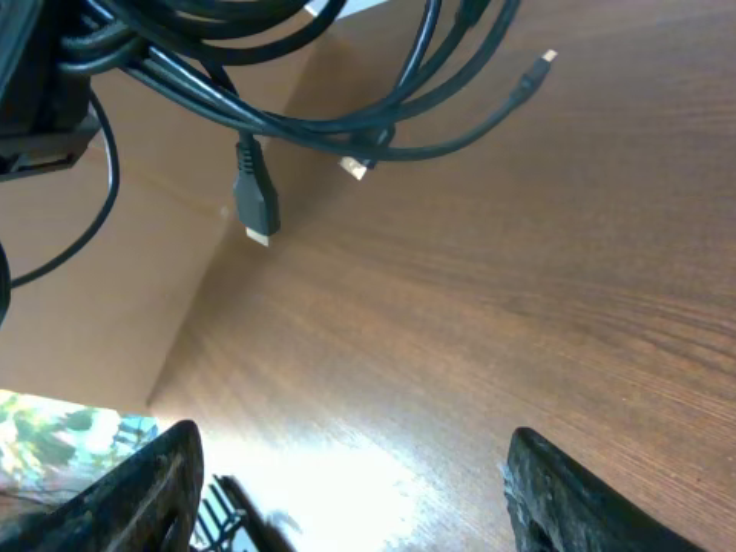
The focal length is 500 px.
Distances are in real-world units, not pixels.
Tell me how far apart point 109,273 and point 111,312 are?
69 mm

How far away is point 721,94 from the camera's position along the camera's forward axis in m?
0.365

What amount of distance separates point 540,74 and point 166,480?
0.506m

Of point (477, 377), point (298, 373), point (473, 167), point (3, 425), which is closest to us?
point (477, 377)

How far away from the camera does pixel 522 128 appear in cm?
49.7

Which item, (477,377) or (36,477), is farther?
(36,477)

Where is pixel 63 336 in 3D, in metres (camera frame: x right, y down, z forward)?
(-0.507, 0.101, 0.815)

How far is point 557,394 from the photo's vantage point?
37.1 centimetres

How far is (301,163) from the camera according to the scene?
82.2 cm

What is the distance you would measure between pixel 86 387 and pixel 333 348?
21.35 inches

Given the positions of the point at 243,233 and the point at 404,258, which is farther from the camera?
the point at 243,233

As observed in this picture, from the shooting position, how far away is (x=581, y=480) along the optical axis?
0.237 ft

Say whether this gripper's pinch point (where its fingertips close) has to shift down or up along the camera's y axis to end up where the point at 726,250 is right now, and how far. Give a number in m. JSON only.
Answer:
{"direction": "up", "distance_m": 0.051}

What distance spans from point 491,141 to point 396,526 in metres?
0.383

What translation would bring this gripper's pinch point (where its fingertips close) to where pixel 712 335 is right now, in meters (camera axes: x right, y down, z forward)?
(0.218, 0.003, 0.219)

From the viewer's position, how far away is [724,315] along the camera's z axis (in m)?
0.313

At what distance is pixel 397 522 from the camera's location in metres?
0.429

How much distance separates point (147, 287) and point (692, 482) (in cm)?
82.9

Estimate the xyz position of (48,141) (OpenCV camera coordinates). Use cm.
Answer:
(-11.8, -4.9, 18.0)

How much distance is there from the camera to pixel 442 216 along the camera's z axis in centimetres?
53.1

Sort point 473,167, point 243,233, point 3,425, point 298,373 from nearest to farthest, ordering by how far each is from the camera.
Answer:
point 473,167, point 298,373, point 243,233, point 3,425

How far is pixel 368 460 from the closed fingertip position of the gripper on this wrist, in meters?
0.409

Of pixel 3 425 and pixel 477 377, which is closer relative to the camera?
pixel 477 377

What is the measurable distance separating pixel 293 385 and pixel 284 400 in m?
0.022

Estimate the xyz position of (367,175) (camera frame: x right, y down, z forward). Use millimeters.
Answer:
(-1, -134, 666)

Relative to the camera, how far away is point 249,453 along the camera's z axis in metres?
0.627

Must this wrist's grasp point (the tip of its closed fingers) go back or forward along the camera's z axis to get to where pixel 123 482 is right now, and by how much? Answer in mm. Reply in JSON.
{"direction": "back", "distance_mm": 26}
